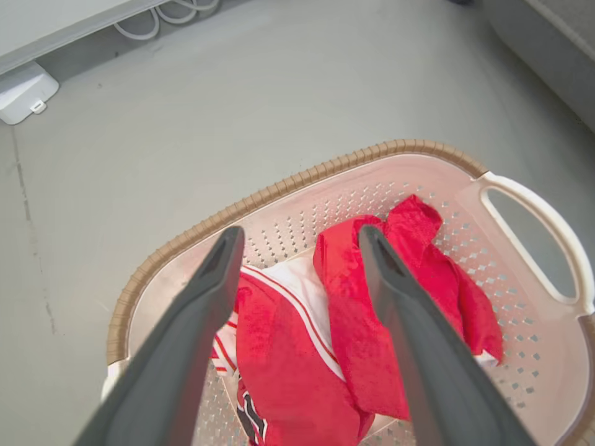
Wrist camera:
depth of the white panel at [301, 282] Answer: roughly 29.4 centimetres
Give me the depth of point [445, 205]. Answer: roughly 25.8 centimetres
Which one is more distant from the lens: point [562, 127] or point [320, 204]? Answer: point [562, 127]
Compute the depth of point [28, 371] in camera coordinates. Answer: roughly 33.8 centimetres
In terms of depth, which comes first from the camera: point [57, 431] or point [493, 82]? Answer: point [57, 431]
